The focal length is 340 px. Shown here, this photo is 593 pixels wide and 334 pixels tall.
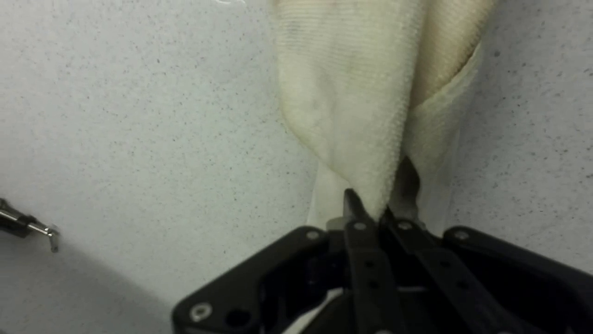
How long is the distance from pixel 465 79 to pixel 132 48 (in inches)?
9.50

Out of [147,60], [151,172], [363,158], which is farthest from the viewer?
[151,172]

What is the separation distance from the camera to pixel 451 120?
15.1 cm

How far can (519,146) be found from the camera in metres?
0.219

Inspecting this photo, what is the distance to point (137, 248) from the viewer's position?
0.407 metres

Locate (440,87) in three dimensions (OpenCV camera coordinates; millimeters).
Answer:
(62, -35, 148)

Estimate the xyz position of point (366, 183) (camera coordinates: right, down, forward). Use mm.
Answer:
(32, 7, 159)

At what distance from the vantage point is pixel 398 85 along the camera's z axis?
0.145m

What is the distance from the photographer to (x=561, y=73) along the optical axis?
19.2 cm

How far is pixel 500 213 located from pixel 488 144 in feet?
0.188

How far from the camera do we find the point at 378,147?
0.155m

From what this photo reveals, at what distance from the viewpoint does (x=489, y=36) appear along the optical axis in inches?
7.59

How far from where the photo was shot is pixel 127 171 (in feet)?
1.118

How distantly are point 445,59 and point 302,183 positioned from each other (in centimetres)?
16.5

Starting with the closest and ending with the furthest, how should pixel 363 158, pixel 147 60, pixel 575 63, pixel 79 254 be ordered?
1. pixel 363 158
2. pixel 575 63
3. pixel 147 60
4. pixel 79 254

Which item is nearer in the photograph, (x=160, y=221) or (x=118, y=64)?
(x=118, y=64)

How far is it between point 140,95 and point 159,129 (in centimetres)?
3.2

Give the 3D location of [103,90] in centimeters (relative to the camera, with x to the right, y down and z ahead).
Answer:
(-17.0, -6.7, 29.6)

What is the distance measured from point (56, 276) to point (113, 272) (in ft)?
0.395

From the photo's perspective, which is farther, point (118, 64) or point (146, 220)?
point (146, 220)

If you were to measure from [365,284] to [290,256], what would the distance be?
2.8 centimetres

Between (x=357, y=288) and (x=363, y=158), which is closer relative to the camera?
(x=357, y=288)

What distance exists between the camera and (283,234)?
32.3cm
